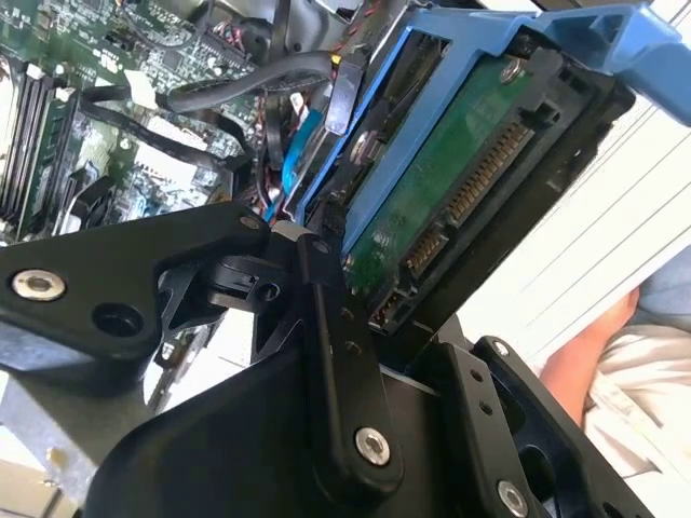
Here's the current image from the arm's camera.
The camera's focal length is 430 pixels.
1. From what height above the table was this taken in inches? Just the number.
13.5
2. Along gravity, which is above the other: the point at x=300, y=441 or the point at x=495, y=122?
point at x=300, y=441
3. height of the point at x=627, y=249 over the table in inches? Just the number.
0.0
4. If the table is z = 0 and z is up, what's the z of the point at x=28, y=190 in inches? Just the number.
1.3
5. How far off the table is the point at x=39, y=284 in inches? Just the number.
11.5
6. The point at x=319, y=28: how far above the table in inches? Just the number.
0.0
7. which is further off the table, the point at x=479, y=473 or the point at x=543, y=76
point at x=479, y=473
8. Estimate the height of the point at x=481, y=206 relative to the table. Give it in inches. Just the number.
10.2
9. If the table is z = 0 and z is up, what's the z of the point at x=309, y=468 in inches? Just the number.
12.1
